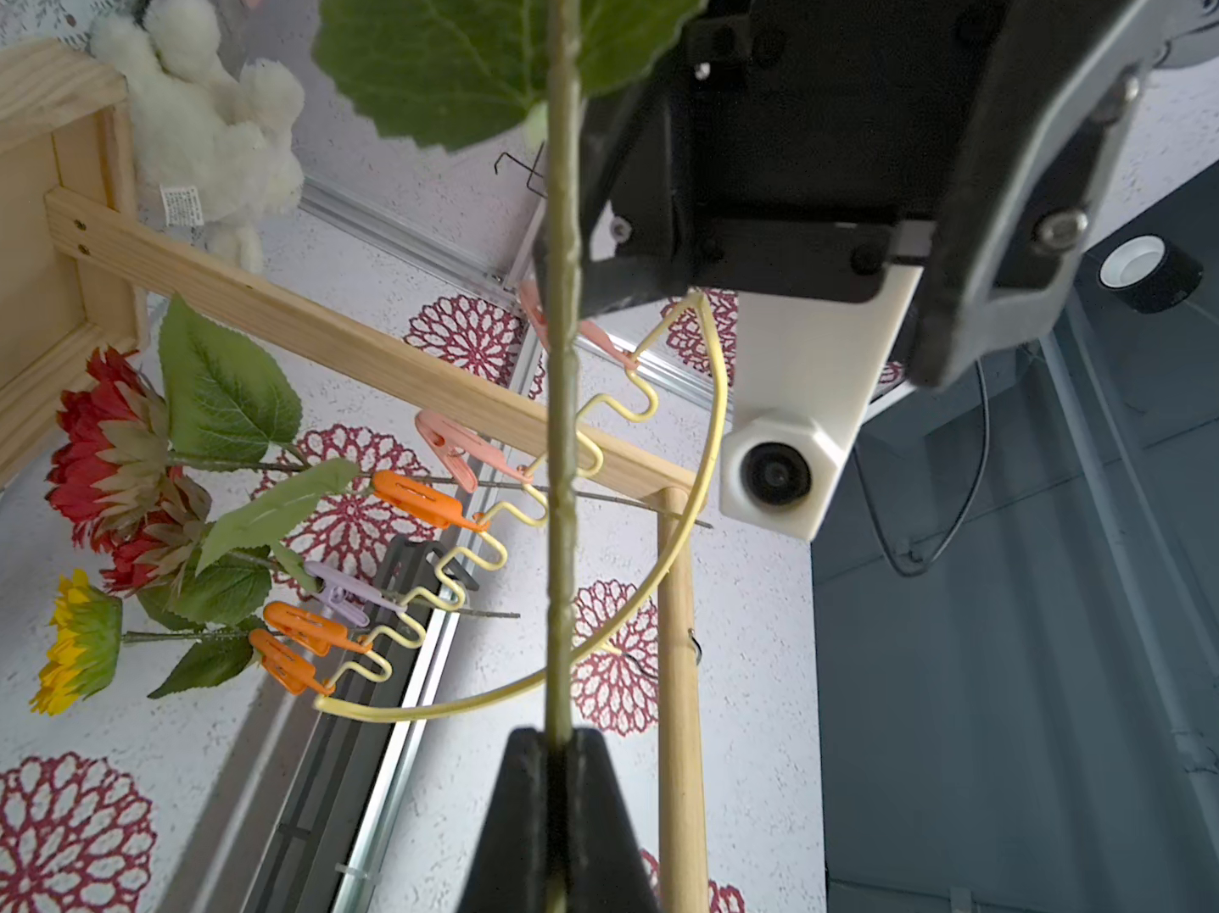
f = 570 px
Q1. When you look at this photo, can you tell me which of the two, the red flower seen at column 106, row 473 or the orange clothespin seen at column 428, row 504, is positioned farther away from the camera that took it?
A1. The orange clothespin

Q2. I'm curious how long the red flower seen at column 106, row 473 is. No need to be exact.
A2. 9 centimetres

